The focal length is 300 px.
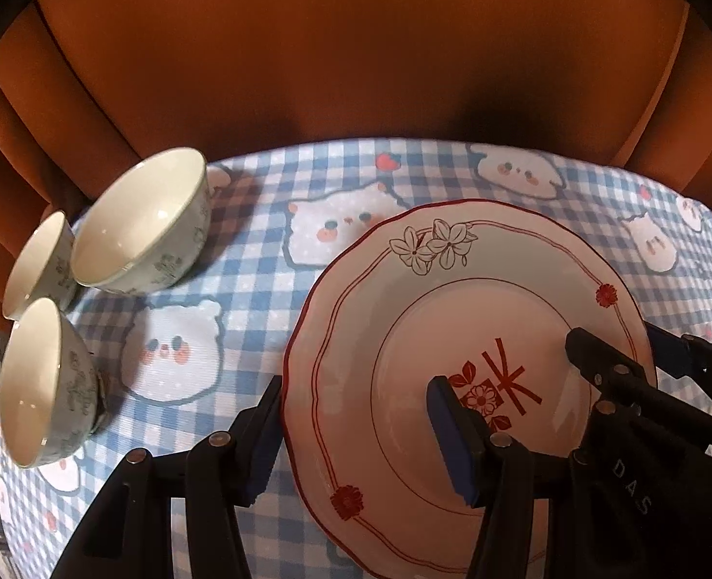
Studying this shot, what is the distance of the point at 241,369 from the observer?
0.558 feet

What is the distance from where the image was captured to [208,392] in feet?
0.54

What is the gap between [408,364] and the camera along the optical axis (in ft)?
0.41

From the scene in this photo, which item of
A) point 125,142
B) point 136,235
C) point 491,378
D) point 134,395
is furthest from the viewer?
point 125,142

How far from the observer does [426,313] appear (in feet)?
0.44

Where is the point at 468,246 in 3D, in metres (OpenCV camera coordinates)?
(0.054, -0.021, 0.136)

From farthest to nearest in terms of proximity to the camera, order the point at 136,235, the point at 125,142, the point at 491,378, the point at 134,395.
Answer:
the point at 125,142 > the point at 136,235 > the point at 134,395 > the point at 491,378

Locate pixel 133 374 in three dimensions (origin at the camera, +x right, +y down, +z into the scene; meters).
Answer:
(-0.166, 0.061, 0.170)

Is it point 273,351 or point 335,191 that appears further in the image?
point 335,191

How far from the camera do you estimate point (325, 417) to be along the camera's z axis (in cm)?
9.8

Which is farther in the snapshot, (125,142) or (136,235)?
(125,142)

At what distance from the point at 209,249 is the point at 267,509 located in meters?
0.19

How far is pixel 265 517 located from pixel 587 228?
1.096 ft

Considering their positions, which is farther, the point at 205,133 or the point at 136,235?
the point at 205,133

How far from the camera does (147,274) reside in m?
0.15

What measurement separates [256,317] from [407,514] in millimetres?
147

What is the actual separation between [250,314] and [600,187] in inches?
14.49

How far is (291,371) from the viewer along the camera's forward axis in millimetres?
101

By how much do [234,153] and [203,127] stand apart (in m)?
0.05

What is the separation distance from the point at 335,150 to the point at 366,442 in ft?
0.82

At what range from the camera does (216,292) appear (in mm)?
200

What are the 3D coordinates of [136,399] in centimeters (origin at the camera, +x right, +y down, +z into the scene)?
(-15.8, 7.7, 16.0)

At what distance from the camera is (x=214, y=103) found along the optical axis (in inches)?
8.72
